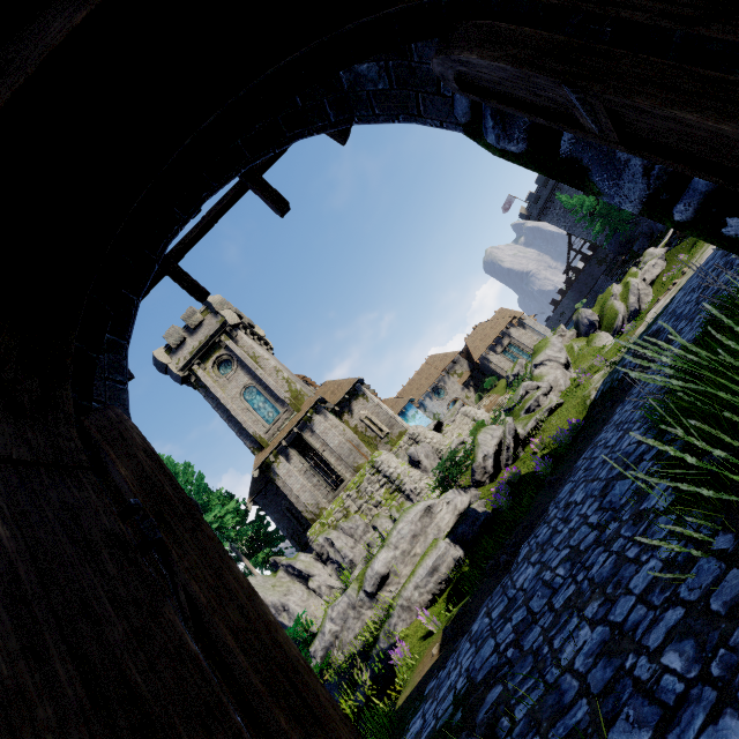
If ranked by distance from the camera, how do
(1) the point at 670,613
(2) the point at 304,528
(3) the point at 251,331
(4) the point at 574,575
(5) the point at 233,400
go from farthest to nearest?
(3) the point at 251,331, (5) the point at 233,400, (2) the point at 304,528, (4) the point at 574,575, (1) the point at 670,613

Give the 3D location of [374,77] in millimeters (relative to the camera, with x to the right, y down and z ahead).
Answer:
(33, -1842, 2334)

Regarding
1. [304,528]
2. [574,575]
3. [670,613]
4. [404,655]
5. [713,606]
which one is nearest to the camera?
[713,606]

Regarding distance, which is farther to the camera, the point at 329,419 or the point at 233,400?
the point at 233,400

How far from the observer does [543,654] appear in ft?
11.8

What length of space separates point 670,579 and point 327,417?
24.2 m

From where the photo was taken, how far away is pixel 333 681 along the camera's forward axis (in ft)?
32.4

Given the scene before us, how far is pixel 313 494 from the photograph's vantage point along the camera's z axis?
24562 mm

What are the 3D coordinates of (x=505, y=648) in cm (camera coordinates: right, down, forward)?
(162, 334, 442)

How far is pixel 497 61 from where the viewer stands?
1132mm

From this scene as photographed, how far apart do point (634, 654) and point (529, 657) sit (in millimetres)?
1677

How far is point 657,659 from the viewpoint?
7.38 ft

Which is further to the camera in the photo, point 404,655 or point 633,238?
point 633,238

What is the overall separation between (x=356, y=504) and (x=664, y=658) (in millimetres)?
22328

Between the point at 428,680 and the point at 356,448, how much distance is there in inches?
723

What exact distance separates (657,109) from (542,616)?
5.02 meters

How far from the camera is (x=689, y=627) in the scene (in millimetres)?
2207

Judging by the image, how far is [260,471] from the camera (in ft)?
87.4

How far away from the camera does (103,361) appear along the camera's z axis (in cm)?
230

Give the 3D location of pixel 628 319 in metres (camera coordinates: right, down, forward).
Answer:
(15.92, -3.08, 22.69)

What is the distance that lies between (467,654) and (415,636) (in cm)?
562

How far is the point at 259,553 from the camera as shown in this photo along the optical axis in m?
28.5

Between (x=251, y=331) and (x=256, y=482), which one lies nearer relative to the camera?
(x=256, y=482)
